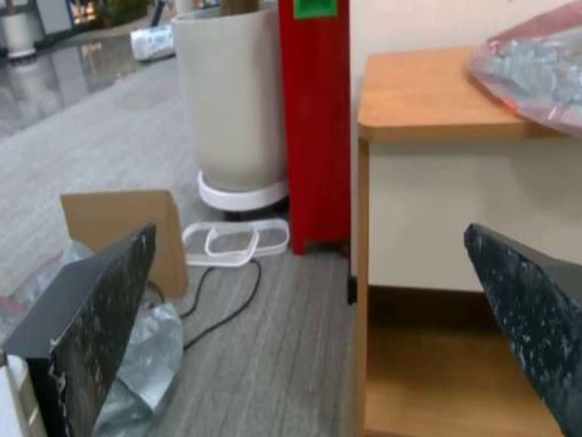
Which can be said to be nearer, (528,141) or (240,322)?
(528,141)

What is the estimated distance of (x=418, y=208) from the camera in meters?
0.432

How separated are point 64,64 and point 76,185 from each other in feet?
10.791

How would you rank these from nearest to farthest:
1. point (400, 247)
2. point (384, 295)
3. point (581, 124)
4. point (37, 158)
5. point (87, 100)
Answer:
1. point (581, 124)
2. point (400, 247)
3. point (384, 295)
4. point (37, 158)
5. point (87, 100)

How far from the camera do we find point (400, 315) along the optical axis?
75.2cm

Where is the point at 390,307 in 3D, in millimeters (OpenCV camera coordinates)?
(202, 136, 772)

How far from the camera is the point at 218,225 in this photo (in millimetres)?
1155

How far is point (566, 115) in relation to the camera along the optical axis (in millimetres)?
347

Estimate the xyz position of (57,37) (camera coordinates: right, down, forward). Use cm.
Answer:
(-336.6, -195.4, 526.4)

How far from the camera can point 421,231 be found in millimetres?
442

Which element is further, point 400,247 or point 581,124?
point 400,247

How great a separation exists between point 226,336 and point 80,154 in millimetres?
1504

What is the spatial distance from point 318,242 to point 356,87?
434 millimetres

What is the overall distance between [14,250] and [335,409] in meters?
1.183

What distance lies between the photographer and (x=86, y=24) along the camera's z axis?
5.669 metres

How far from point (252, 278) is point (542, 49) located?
735mm

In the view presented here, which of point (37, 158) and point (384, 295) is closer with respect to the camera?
point (384, 295)

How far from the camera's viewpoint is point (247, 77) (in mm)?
1003

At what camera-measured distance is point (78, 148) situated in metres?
2.007

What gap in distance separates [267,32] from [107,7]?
5871mm

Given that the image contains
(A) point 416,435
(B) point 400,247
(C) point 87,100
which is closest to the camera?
(B) point 400,247

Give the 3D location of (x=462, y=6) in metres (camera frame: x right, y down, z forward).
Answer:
(0.292, -0.271, 0.653)

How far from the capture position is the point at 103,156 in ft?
6.111
